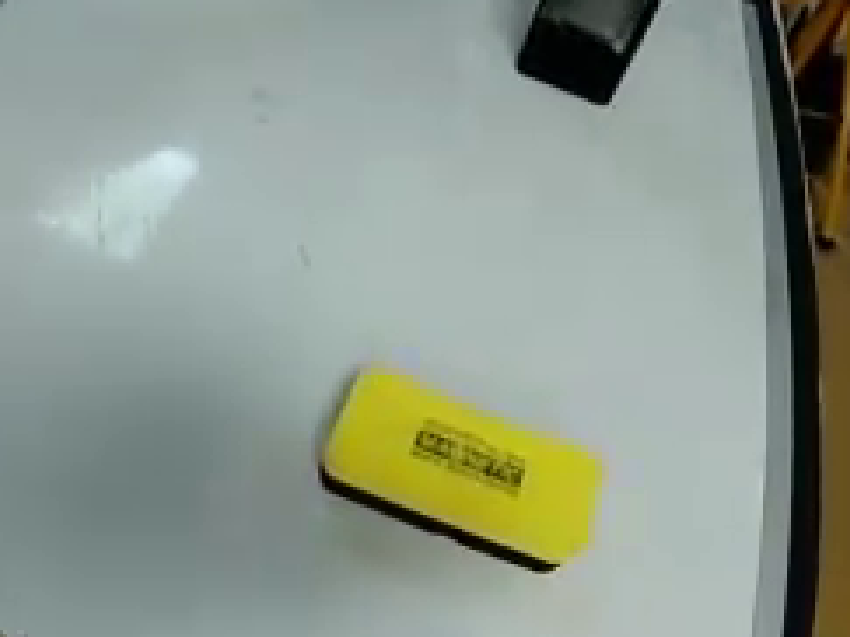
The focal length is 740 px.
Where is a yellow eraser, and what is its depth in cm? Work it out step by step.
Pixel: (414, 456)
Opposite edges: (338, 421), (588, 522)
Span in pixels = √((588 - 338)² + (522 - 421)²) = 270 px
Real span ≈ 10.9 cm
Depth = focal length × real span / span in pixels = 740 × 10.9 / 270 = 29.9 cm
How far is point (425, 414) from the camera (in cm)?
30.2
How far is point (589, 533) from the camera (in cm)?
28.7
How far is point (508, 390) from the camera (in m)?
0.344
